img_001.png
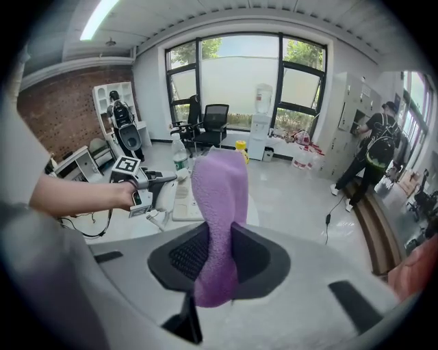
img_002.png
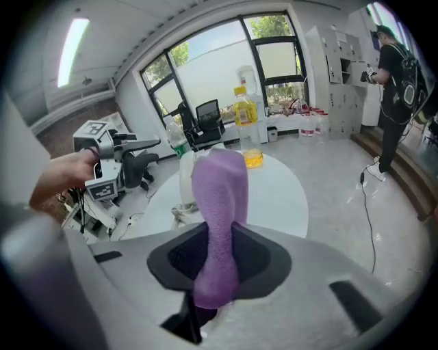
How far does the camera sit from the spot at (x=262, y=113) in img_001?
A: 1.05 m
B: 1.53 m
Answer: B
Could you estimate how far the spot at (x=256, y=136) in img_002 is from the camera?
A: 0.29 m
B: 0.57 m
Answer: A
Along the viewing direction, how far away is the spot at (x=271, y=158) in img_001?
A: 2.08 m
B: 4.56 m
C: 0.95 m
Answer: A
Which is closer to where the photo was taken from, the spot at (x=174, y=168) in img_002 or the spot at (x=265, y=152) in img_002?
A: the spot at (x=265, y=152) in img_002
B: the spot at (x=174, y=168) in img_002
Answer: A
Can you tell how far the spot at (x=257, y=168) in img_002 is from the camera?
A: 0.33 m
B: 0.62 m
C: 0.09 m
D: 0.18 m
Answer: A
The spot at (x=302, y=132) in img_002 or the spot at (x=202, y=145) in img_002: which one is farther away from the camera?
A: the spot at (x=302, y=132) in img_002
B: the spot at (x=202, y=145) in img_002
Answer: B
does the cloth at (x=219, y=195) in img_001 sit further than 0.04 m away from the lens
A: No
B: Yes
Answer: B
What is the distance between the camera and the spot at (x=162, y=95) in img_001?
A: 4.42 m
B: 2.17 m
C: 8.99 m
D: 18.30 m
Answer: B
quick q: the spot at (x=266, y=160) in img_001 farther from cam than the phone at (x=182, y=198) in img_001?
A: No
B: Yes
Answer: B
